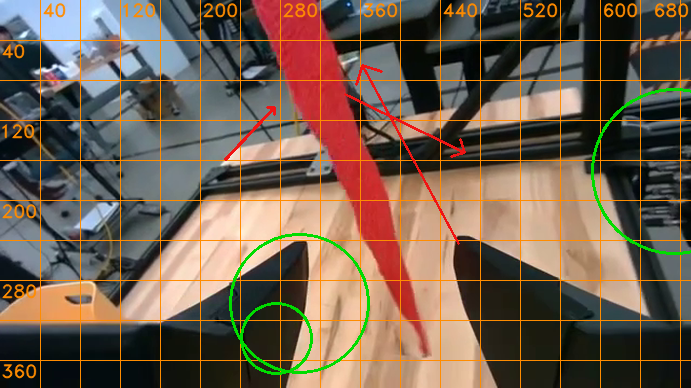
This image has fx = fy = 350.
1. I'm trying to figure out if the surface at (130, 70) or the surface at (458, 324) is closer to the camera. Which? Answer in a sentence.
The surface at (458, 324) is nearer.
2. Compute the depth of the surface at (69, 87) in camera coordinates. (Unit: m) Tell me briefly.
Depth: 3.461 m.
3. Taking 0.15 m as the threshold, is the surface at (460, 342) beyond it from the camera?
yes
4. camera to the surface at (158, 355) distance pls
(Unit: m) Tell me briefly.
0.038 m, roughly.
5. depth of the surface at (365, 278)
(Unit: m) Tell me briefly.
Looks like 0.447 m.
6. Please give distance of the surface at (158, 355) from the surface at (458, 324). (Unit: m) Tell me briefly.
~0.364 m
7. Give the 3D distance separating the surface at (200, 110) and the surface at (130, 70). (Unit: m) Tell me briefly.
Around 1.013 m, point to point.
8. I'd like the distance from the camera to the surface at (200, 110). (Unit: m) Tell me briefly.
Estimated at 4.520 m.
